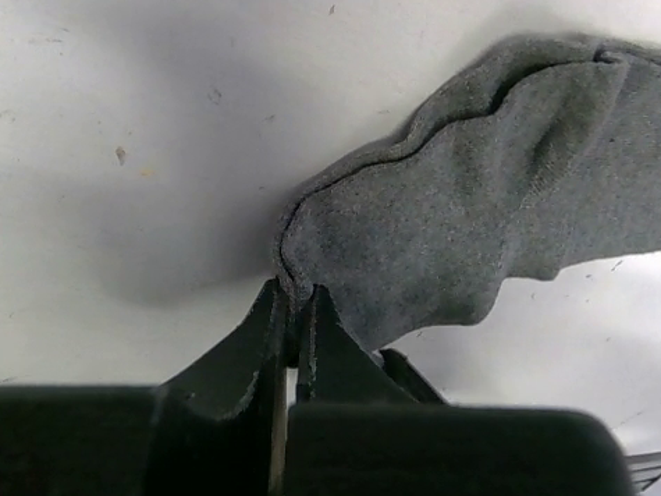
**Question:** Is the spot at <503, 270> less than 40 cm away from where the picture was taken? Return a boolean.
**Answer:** True

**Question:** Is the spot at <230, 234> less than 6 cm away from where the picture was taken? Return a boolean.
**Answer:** False

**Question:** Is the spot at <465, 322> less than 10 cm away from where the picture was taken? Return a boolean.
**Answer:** False

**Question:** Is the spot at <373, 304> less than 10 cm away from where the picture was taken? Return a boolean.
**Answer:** False

